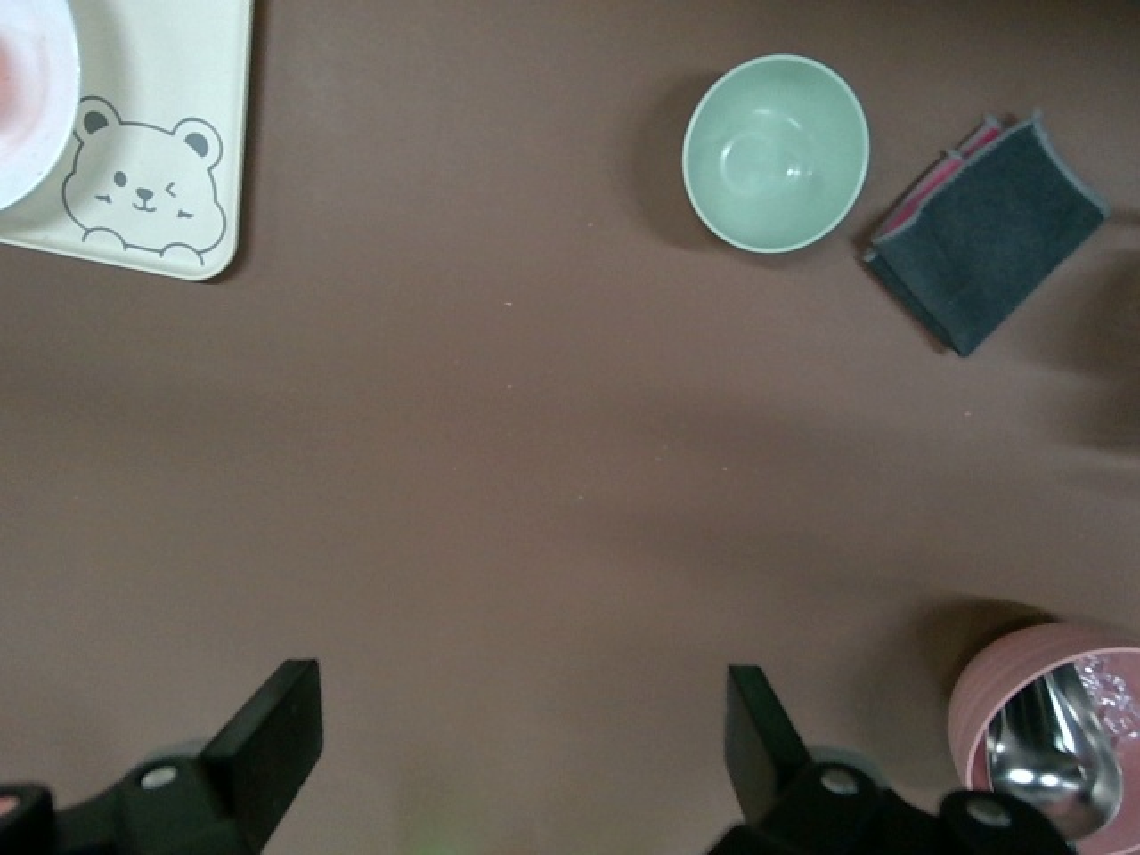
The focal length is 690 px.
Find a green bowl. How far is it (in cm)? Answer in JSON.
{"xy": [777, 141], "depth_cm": 47.9}
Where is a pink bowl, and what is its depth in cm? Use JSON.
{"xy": [1023, 654], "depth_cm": 52.7}
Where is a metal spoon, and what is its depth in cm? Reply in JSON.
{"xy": [1051, 756], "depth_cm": 55.1}
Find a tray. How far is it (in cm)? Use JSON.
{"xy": [139, 195], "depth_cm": 49.6}
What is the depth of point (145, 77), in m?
0.475
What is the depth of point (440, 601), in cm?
58.9
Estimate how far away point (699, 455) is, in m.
0.555
